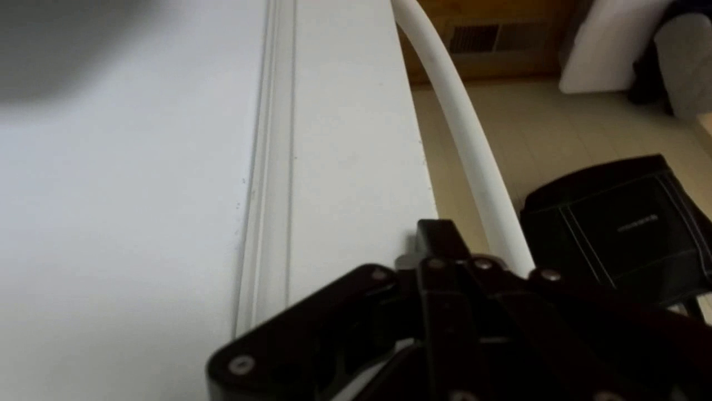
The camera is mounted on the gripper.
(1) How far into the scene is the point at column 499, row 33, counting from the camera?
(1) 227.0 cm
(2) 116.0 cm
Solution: (2)
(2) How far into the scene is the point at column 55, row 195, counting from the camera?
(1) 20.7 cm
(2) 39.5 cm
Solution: (1)
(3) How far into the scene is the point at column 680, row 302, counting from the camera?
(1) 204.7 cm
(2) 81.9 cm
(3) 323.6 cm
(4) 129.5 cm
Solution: (2)
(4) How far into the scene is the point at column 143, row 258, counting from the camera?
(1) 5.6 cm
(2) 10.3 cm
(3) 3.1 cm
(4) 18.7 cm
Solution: (4)
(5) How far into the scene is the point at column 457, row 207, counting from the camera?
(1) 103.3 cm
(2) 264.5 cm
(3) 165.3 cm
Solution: (1)
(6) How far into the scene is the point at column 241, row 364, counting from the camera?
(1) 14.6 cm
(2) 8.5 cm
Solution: (2)
